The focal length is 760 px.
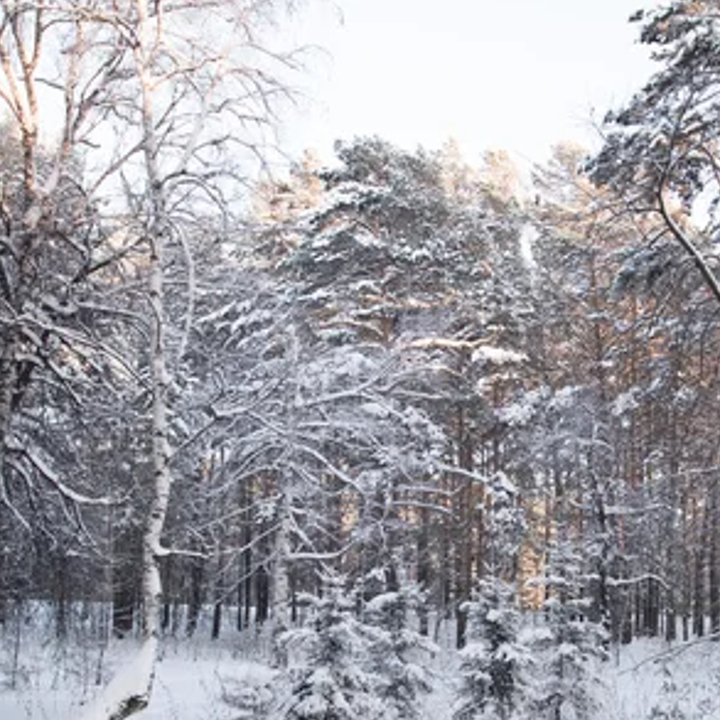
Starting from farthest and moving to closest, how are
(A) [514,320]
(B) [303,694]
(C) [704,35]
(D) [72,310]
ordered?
(A) [514,320] > (C) [704,35] > (D) [72,310] > (B) [303,694]

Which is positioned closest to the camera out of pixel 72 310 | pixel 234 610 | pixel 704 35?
pixel 72 310

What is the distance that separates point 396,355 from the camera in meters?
15.0

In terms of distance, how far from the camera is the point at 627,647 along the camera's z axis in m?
20.2

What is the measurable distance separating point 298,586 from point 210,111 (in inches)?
540

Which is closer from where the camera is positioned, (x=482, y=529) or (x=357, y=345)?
(x=357, y=345)

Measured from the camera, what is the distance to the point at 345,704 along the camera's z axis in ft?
25.2

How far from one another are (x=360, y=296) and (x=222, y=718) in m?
10.3

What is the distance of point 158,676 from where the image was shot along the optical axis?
47.4ft

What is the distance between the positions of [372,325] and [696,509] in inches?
633

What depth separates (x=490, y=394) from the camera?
933 inches

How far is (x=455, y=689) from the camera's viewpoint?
8267 millimetres

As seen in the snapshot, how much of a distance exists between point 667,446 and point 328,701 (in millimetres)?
14631

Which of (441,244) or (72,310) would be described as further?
(441,244)

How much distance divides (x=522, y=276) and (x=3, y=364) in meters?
15.0

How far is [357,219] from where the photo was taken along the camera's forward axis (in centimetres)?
1757

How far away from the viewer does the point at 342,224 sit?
17.3 m

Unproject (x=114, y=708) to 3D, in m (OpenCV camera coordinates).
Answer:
(-2.44, 3.47, 7.22)

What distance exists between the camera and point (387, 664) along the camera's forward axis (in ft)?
31.8

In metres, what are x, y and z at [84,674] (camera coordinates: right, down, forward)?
(-4.78, 5.50, 12.79)

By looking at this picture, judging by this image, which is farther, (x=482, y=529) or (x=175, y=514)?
(x=482, y=529)

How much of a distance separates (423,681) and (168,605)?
2628cm

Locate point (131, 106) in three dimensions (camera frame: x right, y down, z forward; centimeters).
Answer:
(-290, -315, 1066)
